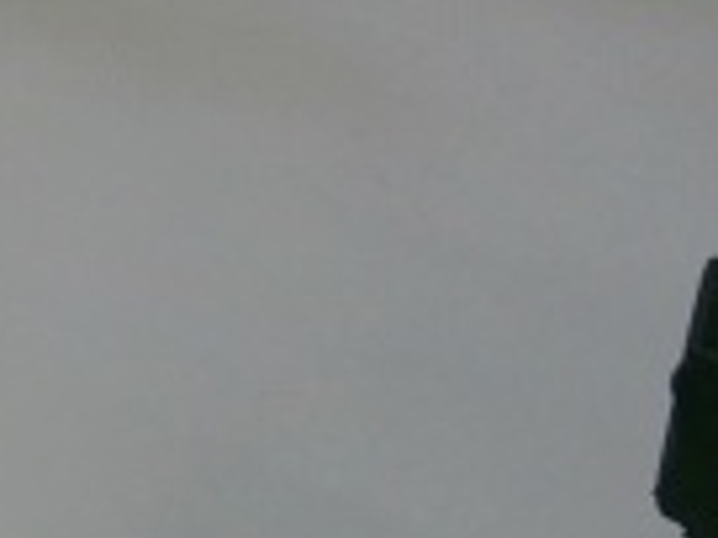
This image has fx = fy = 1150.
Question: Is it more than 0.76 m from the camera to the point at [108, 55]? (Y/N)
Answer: N

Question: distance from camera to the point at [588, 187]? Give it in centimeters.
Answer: I'd say 31.6 cm.

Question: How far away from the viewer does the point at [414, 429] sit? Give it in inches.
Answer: Maybe 9.2 in.

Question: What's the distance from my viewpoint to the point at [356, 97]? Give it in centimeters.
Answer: Around 33.5 cm.

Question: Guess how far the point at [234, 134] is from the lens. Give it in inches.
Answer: It's about 12.2 in away.

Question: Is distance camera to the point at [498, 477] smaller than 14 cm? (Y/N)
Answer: N

